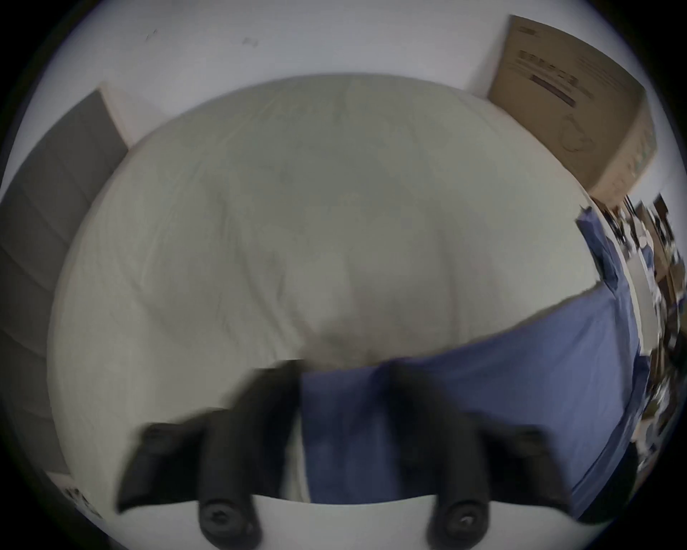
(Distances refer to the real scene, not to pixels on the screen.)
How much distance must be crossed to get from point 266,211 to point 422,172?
157mm

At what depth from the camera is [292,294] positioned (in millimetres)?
129

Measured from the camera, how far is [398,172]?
0.595ft

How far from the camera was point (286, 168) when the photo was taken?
0.615ft

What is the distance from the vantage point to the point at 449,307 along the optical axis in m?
0.122

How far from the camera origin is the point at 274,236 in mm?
149

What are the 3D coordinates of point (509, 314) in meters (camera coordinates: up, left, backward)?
(-0.029, -0.124, -0.118)

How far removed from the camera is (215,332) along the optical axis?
11.8 centimetres

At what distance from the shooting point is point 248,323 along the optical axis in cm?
12.1

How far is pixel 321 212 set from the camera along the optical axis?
0.158 metres

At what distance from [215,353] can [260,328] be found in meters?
0.038

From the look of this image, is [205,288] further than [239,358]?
Yes

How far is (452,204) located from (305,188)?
0.444ft

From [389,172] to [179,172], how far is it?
30.0cm

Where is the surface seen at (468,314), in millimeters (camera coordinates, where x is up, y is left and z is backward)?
(-26, -85, -120)

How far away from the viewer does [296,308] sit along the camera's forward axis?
0.125m

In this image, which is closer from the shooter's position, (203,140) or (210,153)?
(210,153)

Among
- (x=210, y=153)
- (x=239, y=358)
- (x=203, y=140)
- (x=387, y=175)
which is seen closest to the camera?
(x=239, y=358)

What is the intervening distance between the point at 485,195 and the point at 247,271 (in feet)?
0.775

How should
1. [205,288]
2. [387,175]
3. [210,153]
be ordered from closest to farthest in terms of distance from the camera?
1. [205,288]
2. [387,175]
3. [210,153]

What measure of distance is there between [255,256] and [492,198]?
23.7 centimetres

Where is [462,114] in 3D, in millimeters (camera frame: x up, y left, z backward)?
(346, -254, -295)

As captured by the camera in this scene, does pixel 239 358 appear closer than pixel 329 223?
Yes
